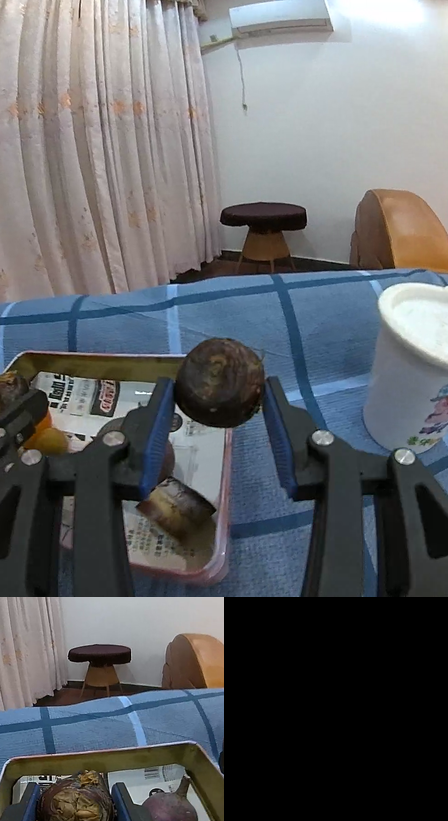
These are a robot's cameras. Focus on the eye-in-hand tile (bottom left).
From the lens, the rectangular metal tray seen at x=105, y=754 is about 20 centimeters away.
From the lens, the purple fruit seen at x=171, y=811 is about 13 centimeters away.
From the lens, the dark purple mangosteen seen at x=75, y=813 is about 9 centimeters away.
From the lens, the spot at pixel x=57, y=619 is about 215 centimeters away.
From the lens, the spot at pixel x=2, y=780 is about 16 centimeters away.
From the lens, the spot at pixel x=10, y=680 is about 150 centimeters away.
